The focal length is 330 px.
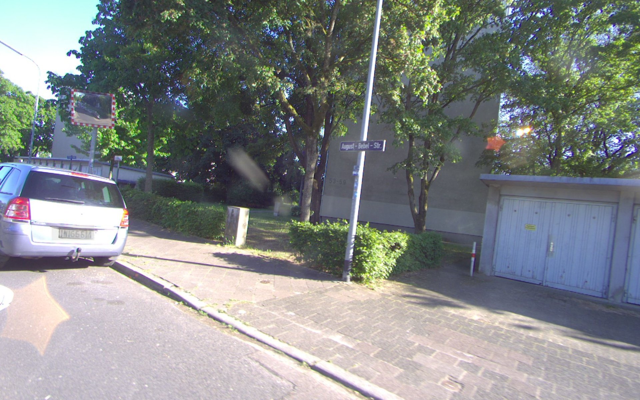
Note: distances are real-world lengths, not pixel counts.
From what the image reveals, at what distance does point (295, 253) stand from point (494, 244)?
5.74m

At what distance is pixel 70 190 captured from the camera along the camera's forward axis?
656cm

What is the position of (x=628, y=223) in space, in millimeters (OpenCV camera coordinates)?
(7258, 329, 7771)

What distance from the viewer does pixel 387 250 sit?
23.3 ft

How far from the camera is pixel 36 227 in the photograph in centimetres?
470

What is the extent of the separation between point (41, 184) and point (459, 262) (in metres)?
11.3

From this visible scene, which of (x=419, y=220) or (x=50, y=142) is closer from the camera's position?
(x=419, y=220)

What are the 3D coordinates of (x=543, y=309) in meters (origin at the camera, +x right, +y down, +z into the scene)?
(4.30, 1.87, 6.37)

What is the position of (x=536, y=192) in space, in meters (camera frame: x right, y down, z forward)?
(5.86, -0.42, 8.96)

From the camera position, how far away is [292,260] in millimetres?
7927

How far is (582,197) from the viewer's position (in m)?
8.37

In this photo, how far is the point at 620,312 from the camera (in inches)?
269

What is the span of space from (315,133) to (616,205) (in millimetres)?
7805

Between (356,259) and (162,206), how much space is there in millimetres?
7700

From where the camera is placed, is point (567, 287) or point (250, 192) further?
point (250, 192)

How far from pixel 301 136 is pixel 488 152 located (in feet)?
35.8

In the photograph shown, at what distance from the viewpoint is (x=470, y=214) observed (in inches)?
829

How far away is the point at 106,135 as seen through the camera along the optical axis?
20357 millimetres

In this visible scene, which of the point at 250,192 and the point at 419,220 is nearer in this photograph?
the point at 419,220

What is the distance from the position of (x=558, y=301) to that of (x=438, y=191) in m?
14.6

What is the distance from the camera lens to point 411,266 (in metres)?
8.44

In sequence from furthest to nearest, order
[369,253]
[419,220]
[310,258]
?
[419,220] > [310,258] > [369,253]

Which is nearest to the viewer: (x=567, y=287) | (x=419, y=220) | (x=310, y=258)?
(x=310, y=258)
